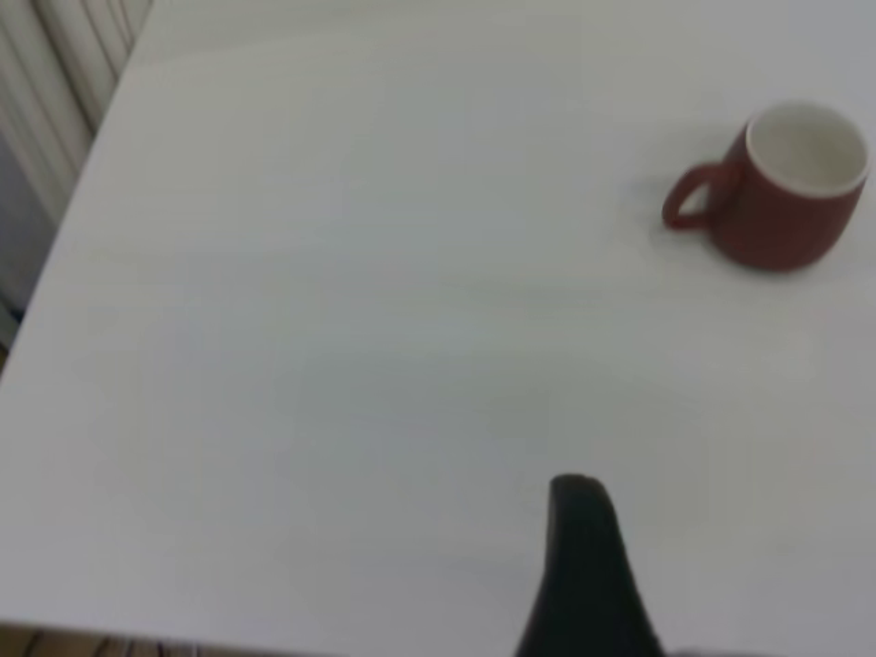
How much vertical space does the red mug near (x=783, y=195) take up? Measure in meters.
0.092 m.
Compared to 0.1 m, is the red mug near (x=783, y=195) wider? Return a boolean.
False
